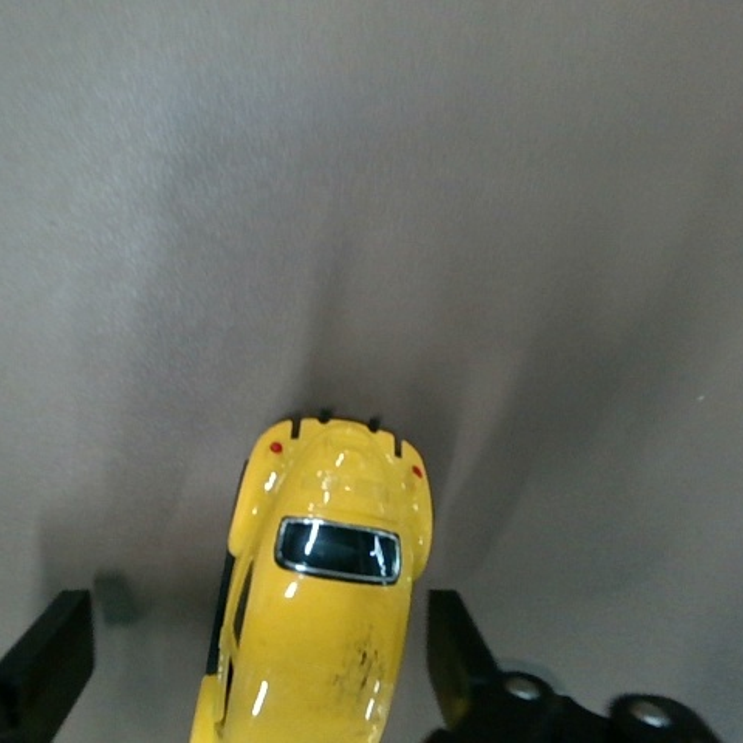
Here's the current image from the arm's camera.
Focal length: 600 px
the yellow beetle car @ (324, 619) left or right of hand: right
